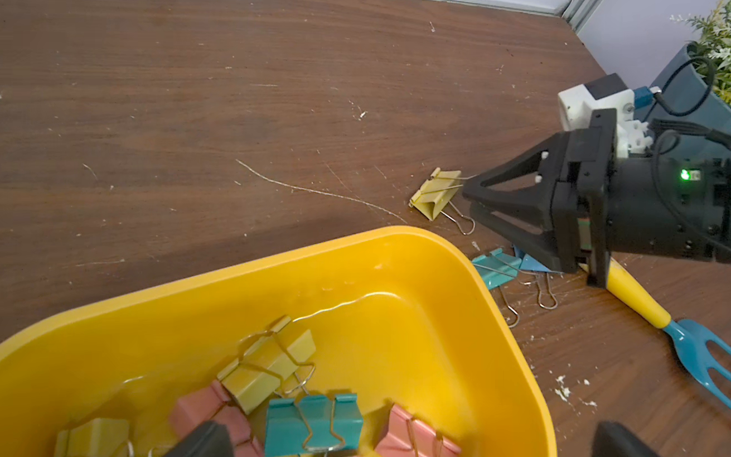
> what depth is point 305,316 at
(in cm) Just the number.
25.8
> between point 453,331 and point 86,426 which is further from camera
point 453,331
> Need to know if point 199,361 is further from the camera than point 232,224.
no
> How far back from the lens is point 275,241 (cm)? Just the number.
28.3
